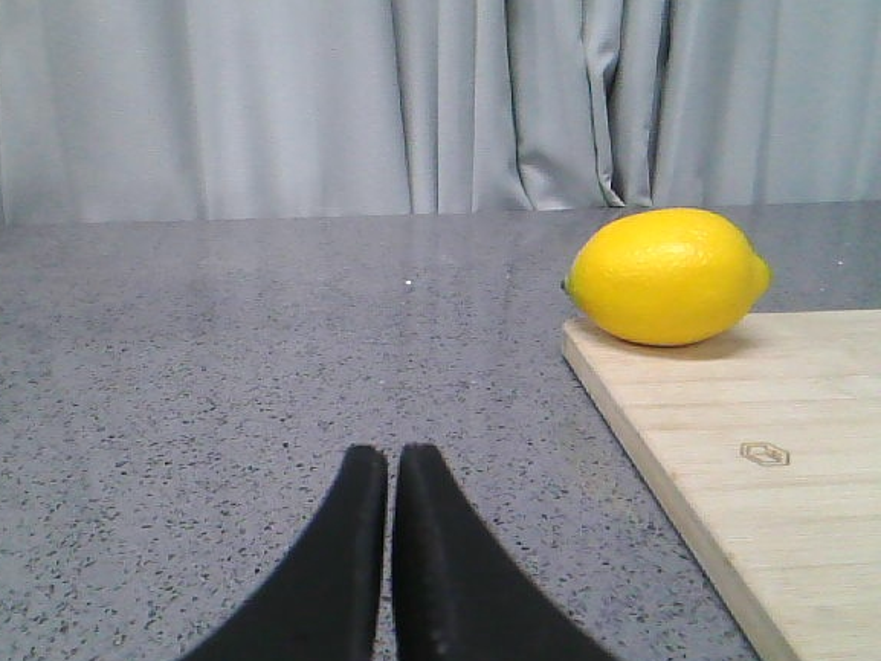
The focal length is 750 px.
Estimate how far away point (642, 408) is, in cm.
31.6
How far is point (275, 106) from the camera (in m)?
0.694
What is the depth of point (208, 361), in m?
0.414
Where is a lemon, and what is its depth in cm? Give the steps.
Pixel: (668, 275)
Endpoints: (610, 334), (726, 218)
Span in the image = √((726 − 610)² + (334 − 218)²) = 164 px
Physical span ≈ 7.5 cm
Distance from the camera = focal length × physical span ÷ span in the image = 750 × 7.5 ÷ 164 = 34.3 cm
